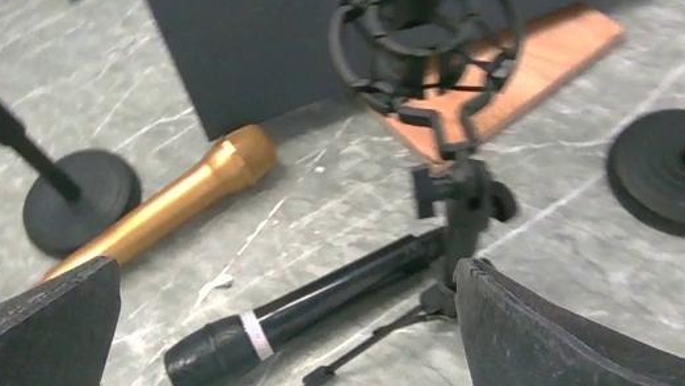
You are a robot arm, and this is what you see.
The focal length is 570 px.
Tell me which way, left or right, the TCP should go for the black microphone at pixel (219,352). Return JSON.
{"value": "left"}
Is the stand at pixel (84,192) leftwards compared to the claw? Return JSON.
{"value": true}
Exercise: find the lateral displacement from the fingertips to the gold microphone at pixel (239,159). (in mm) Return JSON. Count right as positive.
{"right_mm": -49}
